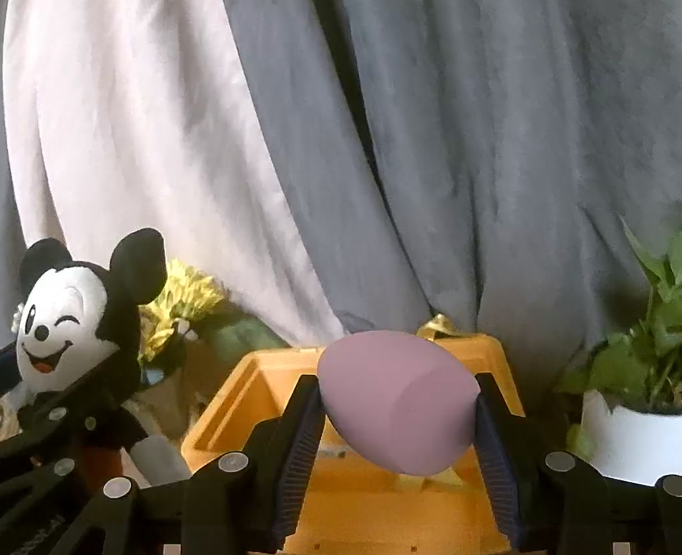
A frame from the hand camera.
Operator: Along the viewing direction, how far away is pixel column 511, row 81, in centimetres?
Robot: 28.3 centimetres
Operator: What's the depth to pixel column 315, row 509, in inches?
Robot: 12.4 inches
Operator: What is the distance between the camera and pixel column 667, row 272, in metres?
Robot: 0.261 metres
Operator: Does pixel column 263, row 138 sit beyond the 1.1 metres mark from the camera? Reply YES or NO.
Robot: NO
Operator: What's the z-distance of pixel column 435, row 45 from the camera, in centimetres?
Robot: 34.8 centimetres
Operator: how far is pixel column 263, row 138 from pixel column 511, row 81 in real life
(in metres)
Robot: 0.310 metres
